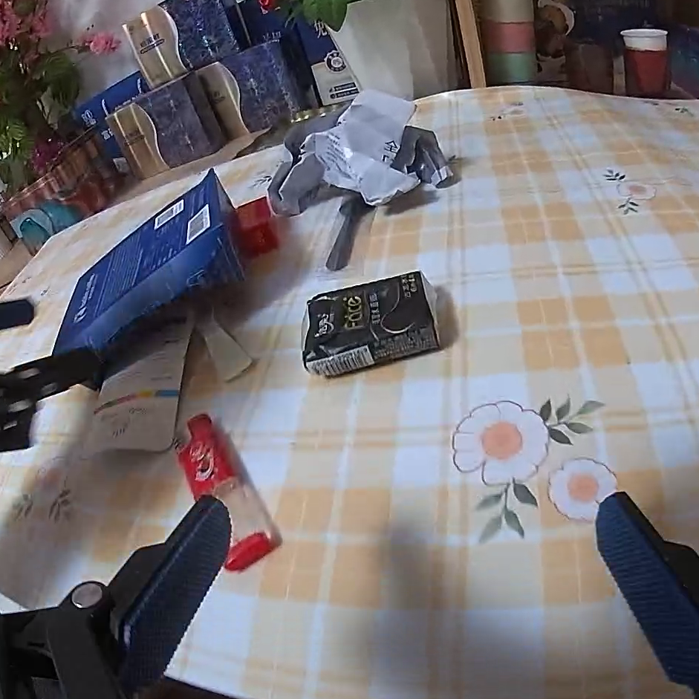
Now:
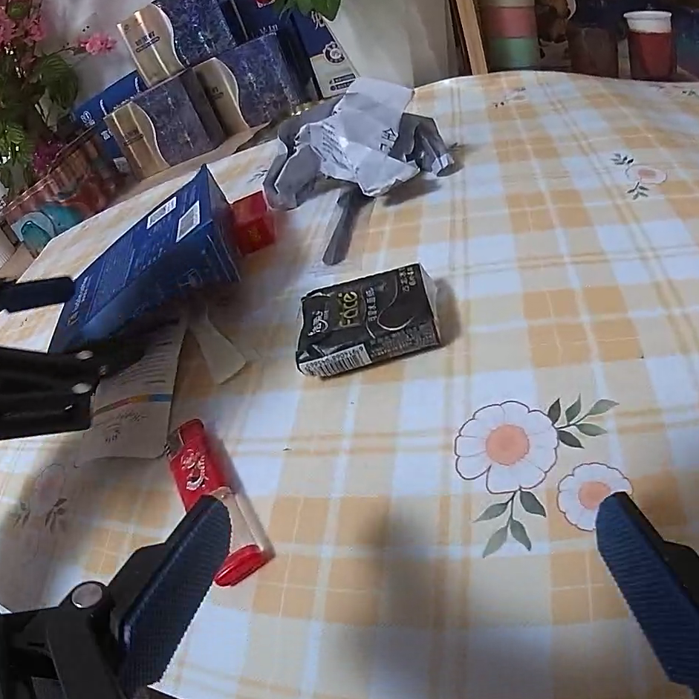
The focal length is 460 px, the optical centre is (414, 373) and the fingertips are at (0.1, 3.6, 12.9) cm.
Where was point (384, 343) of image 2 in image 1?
[387, 345]
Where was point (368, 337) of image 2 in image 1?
[372, 339]
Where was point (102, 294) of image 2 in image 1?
[109, 292]
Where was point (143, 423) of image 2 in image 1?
[151, 418]
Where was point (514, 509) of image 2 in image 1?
[508, 499]
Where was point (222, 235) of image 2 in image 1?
[230, 239]
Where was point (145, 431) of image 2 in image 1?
[153, 425]
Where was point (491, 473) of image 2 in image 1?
[486, 467]
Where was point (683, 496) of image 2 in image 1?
[665, 491]
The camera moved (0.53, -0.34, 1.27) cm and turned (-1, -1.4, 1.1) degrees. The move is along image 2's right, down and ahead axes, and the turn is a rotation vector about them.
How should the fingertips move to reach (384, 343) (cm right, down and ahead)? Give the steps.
In image 1: (387, 345)
Lens distortion: small
Corrected for the turn = (387, 345) rotated by (1, 1.4, -1.1) degrees = (398, 337)
Disparity in x = 398 - 384 = 14 px
Pixels from centre = 398 - 414 = -16 px
Depth = (focal length * move right - pixels from centre * move ahead) / disparity = (460 * 0.53 - (-16) * 1.27) / 14 = (243.8 - (-20.32)) / 14 = 264.12 / 14 = 18.9 cm
Right of the camera = (x - centre x) * depth / focal length = (384 - 414) * 18.9 / 460 = -1.2 cm
Down from the camera = (y - centre y) * depth / focal length = (343 - 373) * 18.9 / 460 = -1.2 cm
Offset = (right, down, depth) - fingertips = (-1.2, -1.2, 18.9) - (0.1, 3.6, 12.9) = (-1.3, -4.8, 6.0) cm
Between the fingers? no
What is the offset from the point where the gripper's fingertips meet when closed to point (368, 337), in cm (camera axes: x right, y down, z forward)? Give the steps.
In image 1: (372, 339)
Lens distortion: small
Corrected for the turn = (372, 339) rotated by (1, 1.4, -1.1) degrees = (383, 332)
Disparity in x = 383 - 368 = 15 px
Pixels from centre = 383 - 414 = -31 px
Depth = (focal length * move right - pixels from centre * move ahead) / disparity = (460 * 0.53 - (-31) * 1.27) / 15 = (243.8 - (-39.37)) / 15 = 283.17 / 15 = 18.9 cm
Right of the camera = (x - centre x) * depth / focal length = (368 - 414) * 18.9 / 460 = -1.9 cm
Down from the camera = (y - centre y) * depth / focal length = (337 - 373) * 18.9 / 460 = -1.5 cm
Offset = (right, down, depth) - fingertips = (-1.9, -1.5, 18.9) - (0.1, 3.6, 12.9) = (-2.0, -5.1, 6.0) cm
Between the fingers? no
